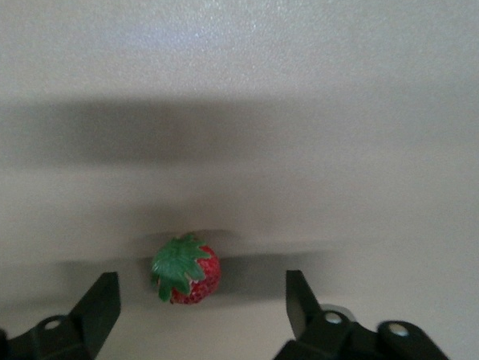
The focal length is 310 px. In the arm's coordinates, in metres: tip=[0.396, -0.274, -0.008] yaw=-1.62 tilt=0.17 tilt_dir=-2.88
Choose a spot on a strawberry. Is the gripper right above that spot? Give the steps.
Strawberry: pixel (185, 269)
Where the gripper would land: (203, 285)
Gap right in the image ≈ -0.008 m
Gap up in the image ≈ 0.020 m
Image right, in the arm's axes = (cos(yaw), sin(yaw)) = (cos(-1.62), sin(-1.62)) = (-0.049, -0.999)
Image up, in the arm's axes = (-sin(yaw), cos(yaw)) = (0.999, -0.049)
Move = gap right * image right + gap up * image up = -0.008 * (-0.049, -0.999) + 0.020 * (0.999, -0.049) = (0.020, 0.007) m
Target = tip + move = (0.396, -0.274) + (0.020, 0.007) = (0.416, -0.267) m
Length of the move = sqrt(0.020^2 + 0.007^2) = 0.021 m
Lined up (within 0.02 m)? 0.021 >= 0.02, so no
